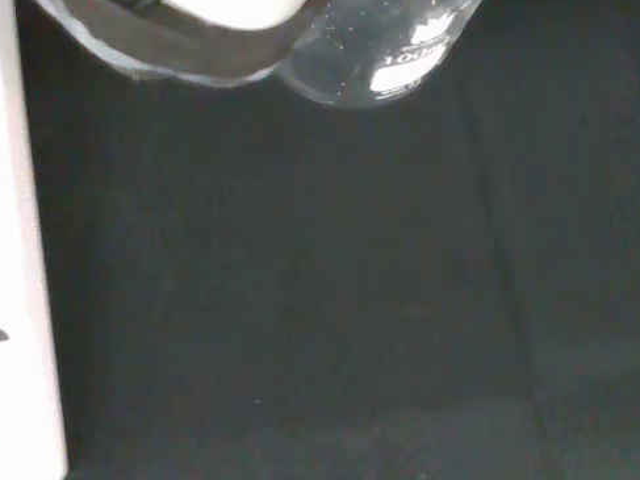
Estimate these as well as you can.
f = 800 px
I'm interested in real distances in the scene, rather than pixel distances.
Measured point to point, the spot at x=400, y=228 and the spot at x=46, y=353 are 0.172 m apart.
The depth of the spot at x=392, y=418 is 0.375 m.
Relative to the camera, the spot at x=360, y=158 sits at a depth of 0.404 m.
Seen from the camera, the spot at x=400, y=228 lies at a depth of 0.399 m.
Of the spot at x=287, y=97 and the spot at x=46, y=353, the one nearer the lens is the spot at x=46, y=353.
